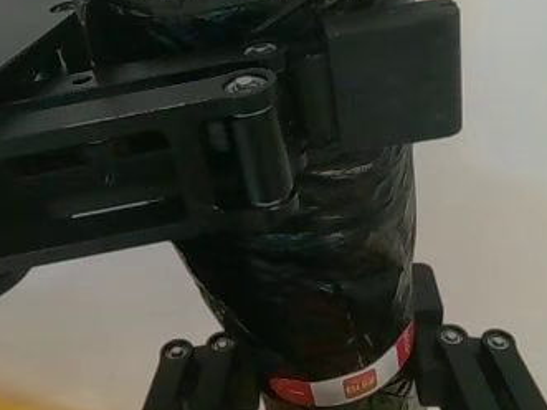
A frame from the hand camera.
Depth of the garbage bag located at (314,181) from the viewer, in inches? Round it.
4 inches from the camera.
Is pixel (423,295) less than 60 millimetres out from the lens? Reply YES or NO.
NO.
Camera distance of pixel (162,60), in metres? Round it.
Looks like 0.10 metres.
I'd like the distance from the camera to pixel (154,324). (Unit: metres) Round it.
The camera is 0.36 metres from pixel (154,324).
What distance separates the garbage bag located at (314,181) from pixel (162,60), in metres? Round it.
The distance is about 0.03 metres.
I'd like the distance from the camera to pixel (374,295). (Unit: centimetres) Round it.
The camera is 13 centimetres from pixel (374,295).
